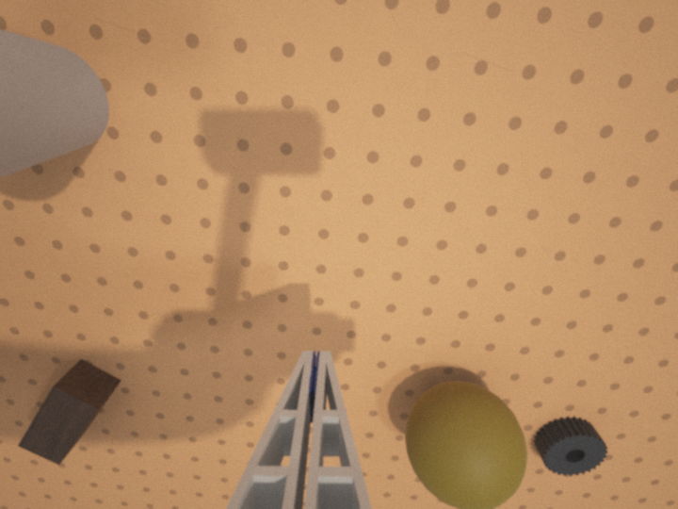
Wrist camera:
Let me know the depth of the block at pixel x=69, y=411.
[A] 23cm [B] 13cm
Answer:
A
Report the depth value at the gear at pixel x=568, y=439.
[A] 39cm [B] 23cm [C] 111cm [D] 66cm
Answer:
B
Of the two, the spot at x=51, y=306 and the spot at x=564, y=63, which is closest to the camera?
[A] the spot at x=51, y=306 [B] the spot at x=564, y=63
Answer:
B
